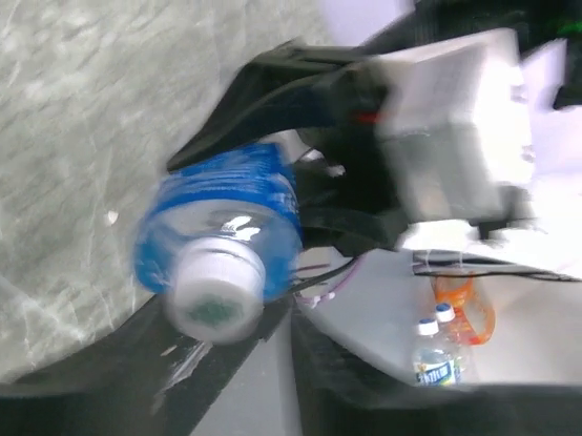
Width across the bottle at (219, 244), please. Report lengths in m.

Somewhere near 0.07 m.

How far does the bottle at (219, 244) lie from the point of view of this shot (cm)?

Around 14 cm.

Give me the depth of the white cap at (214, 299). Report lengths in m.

About 0.13 m.

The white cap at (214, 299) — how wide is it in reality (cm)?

Just about 3 cm.

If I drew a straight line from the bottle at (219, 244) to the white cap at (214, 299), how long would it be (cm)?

About 2 cm apart.

